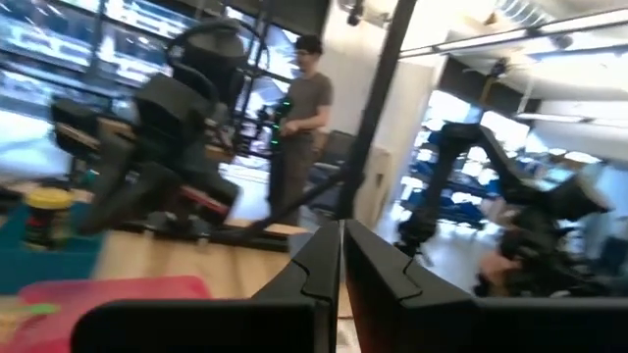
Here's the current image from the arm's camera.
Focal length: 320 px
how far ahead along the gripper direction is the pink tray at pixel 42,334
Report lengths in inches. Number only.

4.7

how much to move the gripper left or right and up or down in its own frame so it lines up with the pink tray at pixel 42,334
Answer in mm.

left 256, down 172

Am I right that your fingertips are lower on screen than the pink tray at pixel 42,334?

no

